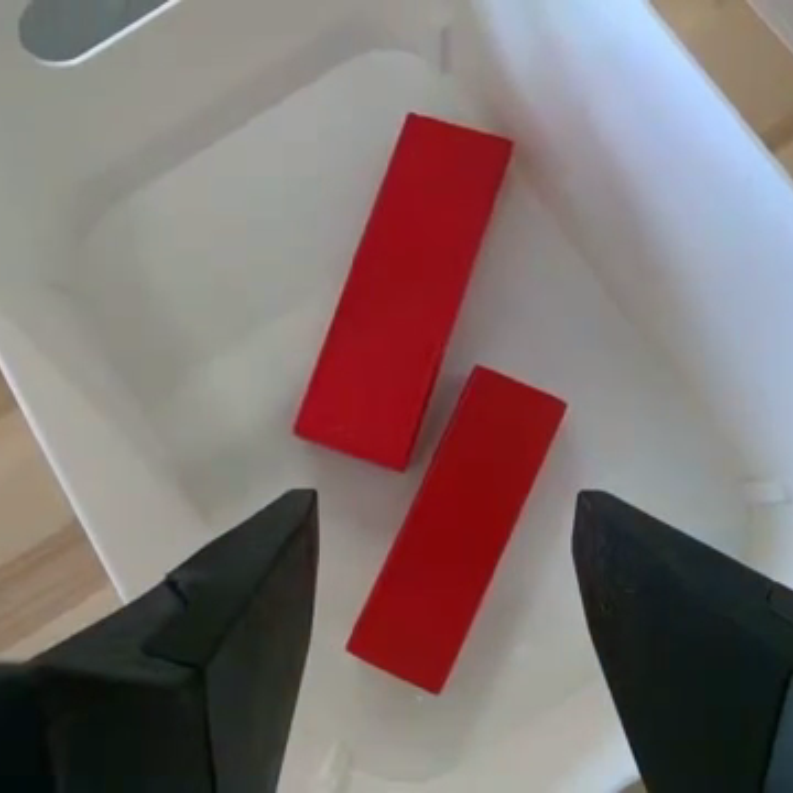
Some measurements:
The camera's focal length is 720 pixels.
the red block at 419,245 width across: 3.0 centimetres.
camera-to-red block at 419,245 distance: 18.5 centimetres.
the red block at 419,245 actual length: 9.1 centimetres.
